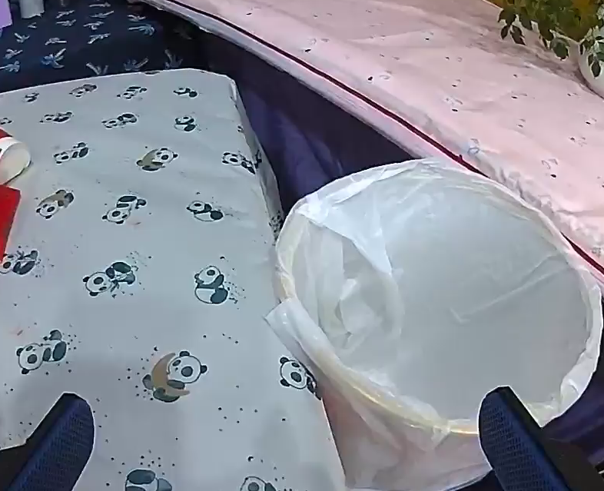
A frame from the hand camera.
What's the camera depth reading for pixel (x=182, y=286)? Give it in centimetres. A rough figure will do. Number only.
31
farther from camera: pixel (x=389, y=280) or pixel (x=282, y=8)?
pixel (x=282, y=8)
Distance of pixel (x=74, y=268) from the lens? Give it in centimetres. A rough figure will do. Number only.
31
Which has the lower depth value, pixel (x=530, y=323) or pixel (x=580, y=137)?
pixel (x=530, y=323)
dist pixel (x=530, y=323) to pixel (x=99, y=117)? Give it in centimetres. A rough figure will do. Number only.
48
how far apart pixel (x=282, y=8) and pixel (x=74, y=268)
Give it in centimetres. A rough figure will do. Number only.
57
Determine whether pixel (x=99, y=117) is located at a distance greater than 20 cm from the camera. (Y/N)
Y
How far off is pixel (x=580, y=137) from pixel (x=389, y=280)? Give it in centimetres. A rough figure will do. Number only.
30
